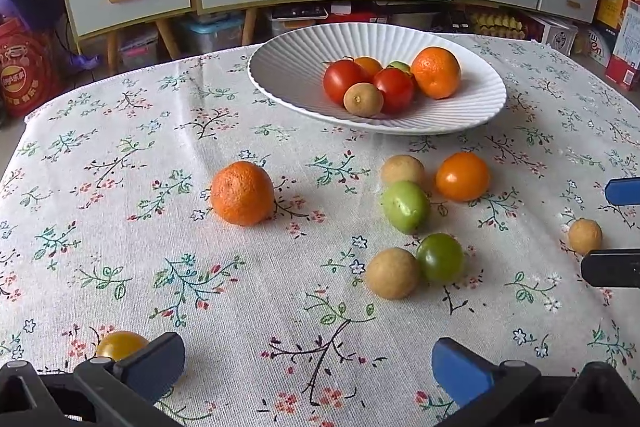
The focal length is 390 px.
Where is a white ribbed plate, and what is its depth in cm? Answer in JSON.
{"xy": [286, 67], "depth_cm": 30.4}
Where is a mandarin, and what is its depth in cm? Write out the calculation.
Pixel: (243, 199)
Endpoints: (210, 193), (274, 193)
Size in the image = 274 - 210 = 64 px
Actual size ≈ 3.6 cm
Distance from the camera = focal length × actual size / size in the image = 390 × 3.6 / 64 = 21.9 cm
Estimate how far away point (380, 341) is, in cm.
17.8
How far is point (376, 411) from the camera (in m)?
0.156
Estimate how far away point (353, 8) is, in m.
1.129
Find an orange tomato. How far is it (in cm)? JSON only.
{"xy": [463, 178], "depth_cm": 22.4}
